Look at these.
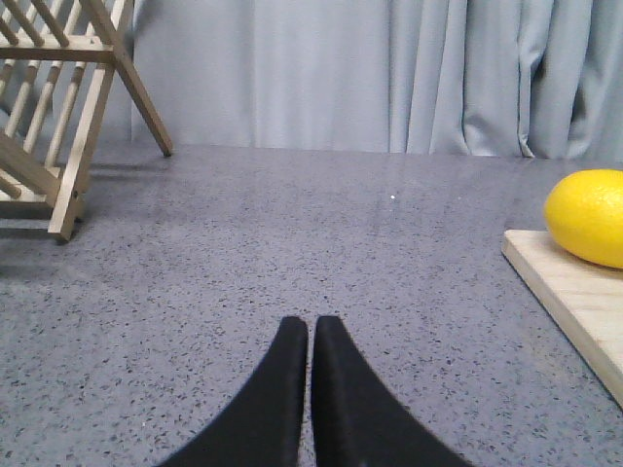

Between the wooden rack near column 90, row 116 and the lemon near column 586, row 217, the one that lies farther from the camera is the wooden rack.
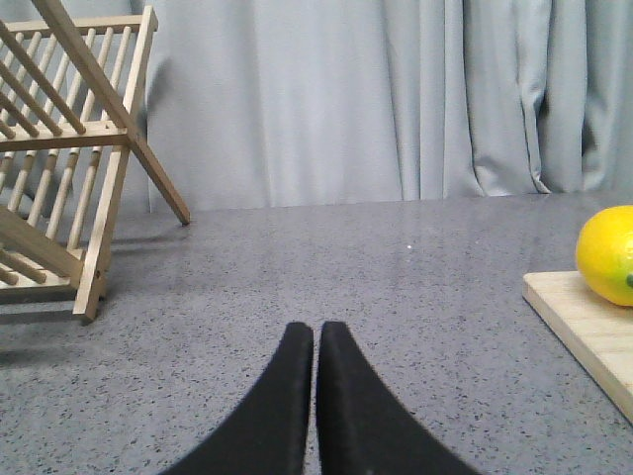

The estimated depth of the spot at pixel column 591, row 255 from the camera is 32.2 cm.
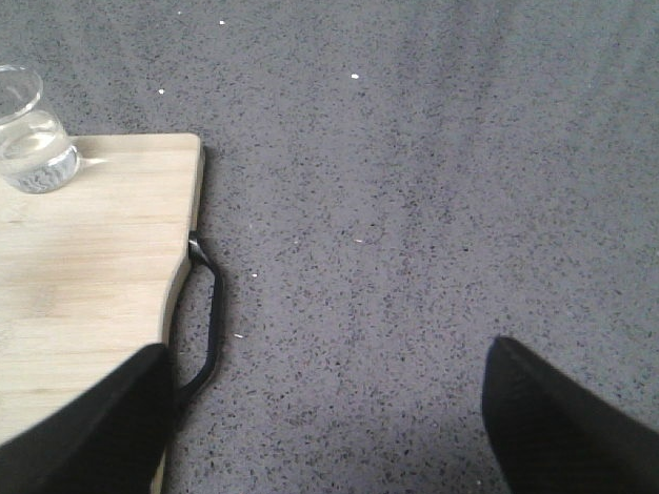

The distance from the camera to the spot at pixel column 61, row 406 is 24.8 cm.
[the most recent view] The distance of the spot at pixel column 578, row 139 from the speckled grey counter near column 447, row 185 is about 11.2 cm.
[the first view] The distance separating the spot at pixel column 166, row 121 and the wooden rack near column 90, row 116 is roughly 28.1 cm.
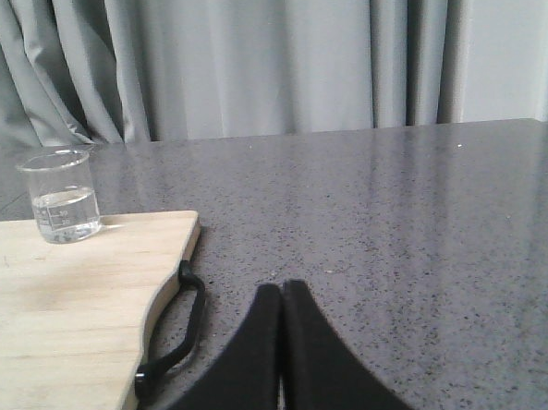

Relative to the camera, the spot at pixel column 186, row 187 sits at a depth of 50.5 cm.
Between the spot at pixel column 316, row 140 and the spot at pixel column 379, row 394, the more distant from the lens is the spot at pixel column 316, row 140.
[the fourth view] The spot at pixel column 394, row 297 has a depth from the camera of 28.7 cm.
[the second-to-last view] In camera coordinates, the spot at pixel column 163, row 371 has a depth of 10.5 cm.
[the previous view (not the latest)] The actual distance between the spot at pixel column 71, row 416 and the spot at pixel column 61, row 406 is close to 19.1 cm.
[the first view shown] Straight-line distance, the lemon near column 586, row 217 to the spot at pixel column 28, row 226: 43.2 cm.
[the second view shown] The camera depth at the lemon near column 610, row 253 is 31.2 cm.
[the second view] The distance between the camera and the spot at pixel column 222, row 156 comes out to 71.1 cm.
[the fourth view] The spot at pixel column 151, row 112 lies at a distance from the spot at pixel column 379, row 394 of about 69.9 cm.
